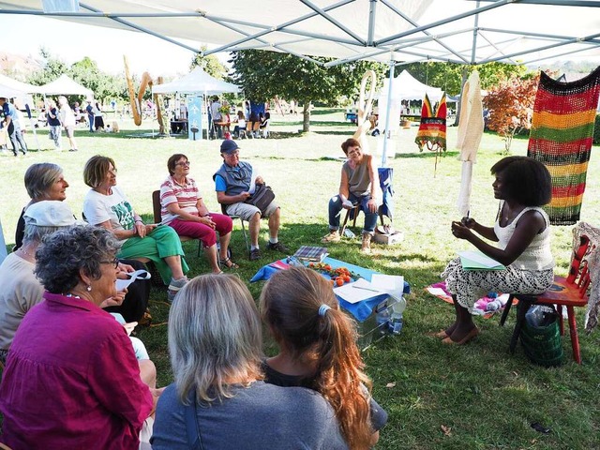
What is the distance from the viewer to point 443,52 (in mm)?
6133

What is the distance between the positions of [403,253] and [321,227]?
1.44m

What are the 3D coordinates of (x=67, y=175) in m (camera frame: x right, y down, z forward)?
(-5.46, -1.15, 9.85)

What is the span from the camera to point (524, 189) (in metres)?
2.95

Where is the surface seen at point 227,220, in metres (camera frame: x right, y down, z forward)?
(-0.85, -0.05, 4.89)

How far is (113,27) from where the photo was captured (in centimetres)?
465

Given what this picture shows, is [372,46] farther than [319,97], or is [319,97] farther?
[319,97]

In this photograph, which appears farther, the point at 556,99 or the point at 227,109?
the point at 227,109

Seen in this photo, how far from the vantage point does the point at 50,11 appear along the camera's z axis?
2.94m

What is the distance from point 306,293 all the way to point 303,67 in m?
19.0

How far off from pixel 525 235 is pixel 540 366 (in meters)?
0.97

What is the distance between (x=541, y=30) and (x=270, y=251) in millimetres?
4218

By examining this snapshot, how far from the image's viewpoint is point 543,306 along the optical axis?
3.20 m

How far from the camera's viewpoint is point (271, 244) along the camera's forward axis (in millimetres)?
5379

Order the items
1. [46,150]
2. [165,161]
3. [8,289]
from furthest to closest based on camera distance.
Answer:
1. [46,150]
2. [165,161]
3. [8,289]

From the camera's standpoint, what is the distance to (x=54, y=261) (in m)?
1.63

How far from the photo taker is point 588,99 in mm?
4160

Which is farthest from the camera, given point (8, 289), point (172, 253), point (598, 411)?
point (172, 253)

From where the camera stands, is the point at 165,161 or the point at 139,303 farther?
the point at 165,161

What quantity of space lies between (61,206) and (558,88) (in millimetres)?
4642

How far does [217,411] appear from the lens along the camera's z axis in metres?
1.15

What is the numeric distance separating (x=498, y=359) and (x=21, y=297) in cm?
313

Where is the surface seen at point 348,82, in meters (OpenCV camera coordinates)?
(2.26, -6.69, 19.66)
